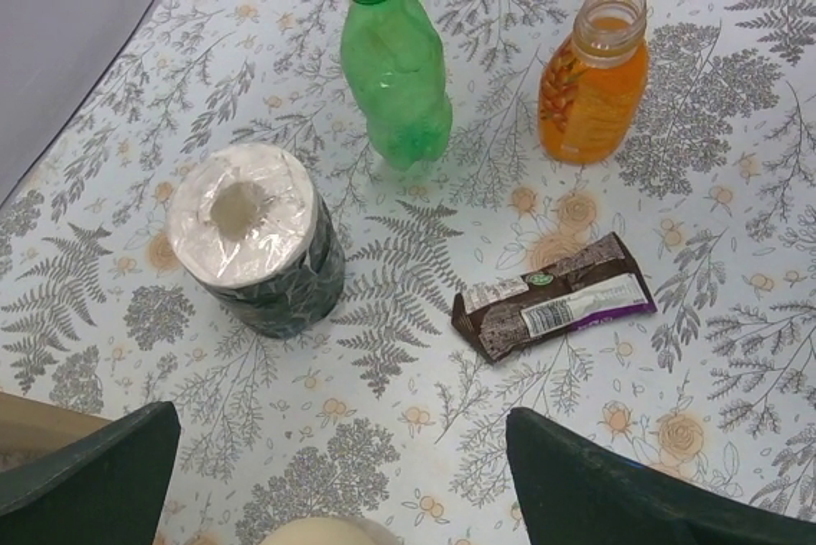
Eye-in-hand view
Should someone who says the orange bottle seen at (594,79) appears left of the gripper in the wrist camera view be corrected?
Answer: Yes
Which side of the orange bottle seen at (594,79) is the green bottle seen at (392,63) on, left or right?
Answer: Left
